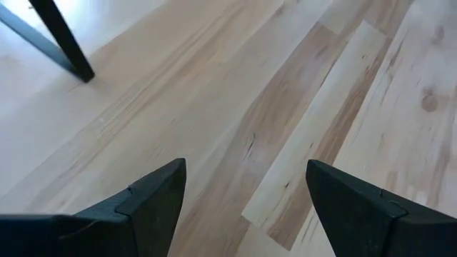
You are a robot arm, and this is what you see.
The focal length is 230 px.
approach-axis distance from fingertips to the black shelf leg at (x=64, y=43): 6cm.
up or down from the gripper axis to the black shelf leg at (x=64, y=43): Up.
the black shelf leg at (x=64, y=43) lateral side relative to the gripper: Left.
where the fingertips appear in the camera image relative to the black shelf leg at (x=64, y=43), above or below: Below.
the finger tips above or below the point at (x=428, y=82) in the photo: Below.
